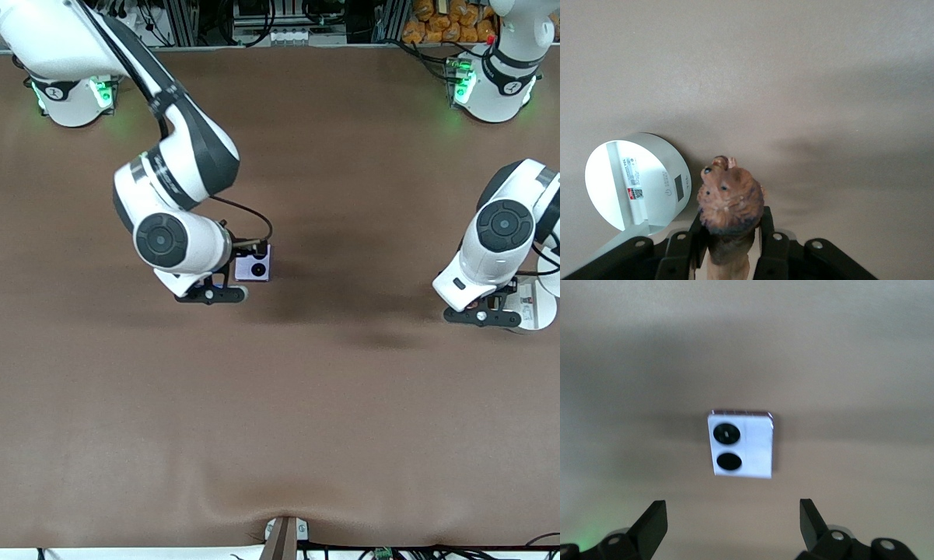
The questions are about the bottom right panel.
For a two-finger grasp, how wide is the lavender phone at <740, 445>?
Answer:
Approximately 7.4 centimetres.
